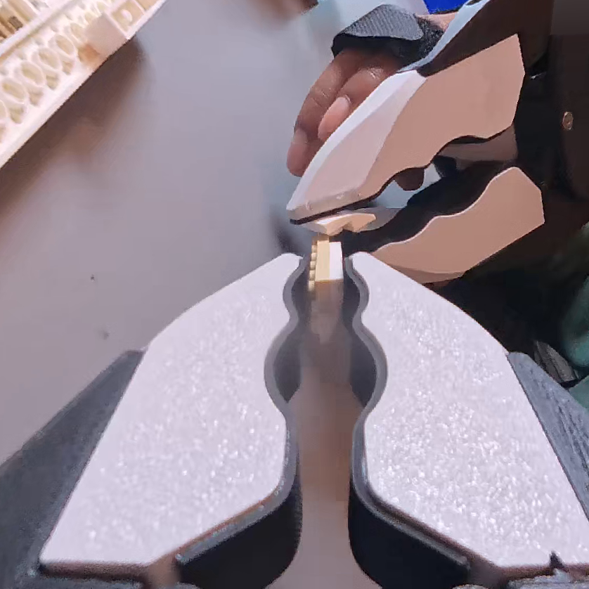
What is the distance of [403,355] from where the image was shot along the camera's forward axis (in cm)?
9.4

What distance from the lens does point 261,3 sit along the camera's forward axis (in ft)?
0.897

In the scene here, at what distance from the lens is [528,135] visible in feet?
0.655

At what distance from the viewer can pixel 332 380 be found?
8.61 inches

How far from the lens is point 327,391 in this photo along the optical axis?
213mm
